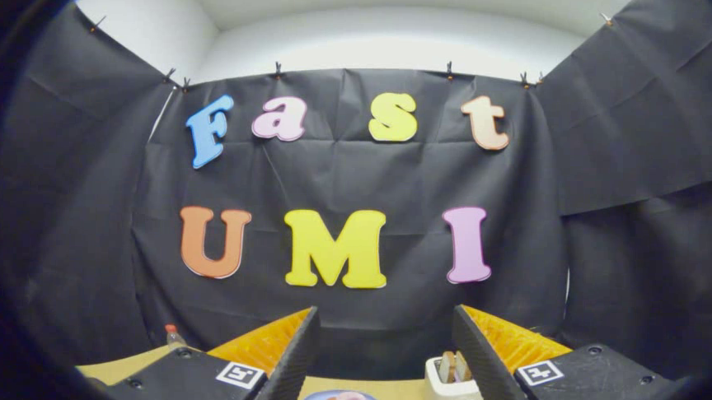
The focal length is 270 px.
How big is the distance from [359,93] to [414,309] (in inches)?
39.19

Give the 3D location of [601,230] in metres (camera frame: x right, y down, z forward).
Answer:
(0.782, 0.124, 0.572)

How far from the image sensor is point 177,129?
3.590 feet

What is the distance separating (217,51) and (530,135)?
2.332 meters

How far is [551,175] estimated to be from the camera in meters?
0.810

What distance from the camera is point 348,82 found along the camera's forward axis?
1.079 meters

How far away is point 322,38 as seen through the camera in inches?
57.93

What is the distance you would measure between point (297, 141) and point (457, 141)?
0.626 metres

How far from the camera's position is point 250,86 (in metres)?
1.135

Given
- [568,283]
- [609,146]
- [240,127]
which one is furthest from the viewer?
[240,127]

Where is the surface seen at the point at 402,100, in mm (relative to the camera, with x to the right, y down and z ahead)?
(185, -481, 1028)

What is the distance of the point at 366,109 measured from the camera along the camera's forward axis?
3.373 feet

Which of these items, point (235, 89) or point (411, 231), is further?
point (235, 89)

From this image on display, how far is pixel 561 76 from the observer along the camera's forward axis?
761mm

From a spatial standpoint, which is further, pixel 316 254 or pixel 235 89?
pixel 235 89

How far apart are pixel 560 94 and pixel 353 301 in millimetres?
1252

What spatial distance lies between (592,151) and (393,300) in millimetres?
916

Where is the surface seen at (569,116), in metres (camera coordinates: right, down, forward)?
(0.826, -0.379, 0.737)

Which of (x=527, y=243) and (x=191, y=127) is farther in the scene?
(x=191, y=127)

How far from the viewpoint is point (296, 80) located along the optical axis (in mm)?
1113

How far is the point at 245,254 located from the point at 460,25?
205.7cm

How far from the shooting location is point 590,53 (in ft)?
1.815

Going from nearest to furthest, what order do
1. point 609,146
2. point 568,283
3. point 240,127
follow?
1. point 609,146
2. point 568,283
3. point 240,127
